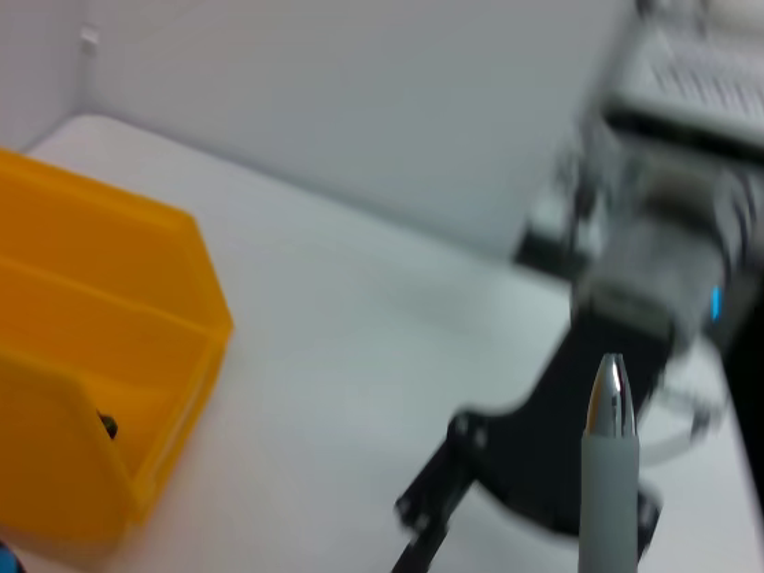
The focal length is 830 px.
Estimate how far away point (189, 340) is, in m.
0.462
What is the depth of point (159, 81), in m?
0.719
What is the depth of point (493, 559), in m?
0.492
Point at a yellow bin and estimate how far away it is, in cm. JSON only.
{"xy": [96, 314], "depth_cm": 45.9}
